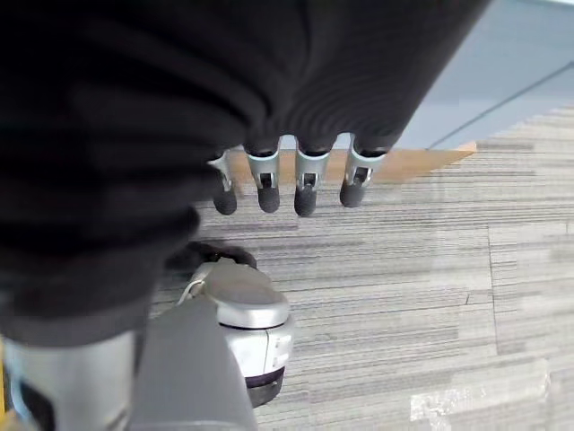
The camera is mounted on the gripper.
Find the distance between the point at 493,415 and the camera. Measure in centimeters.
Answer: 57.7 cm.
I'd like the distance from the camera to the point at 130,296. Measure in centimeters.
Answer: 6.4 cm.
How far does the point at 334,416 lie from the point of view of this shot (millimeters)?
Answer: 543 mm.
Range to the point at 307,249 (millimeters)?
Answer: 542 mm.
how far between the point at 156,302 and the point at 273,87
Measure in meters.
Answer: 0.529 m.
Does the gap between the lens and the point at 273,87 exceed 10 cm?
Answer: No.
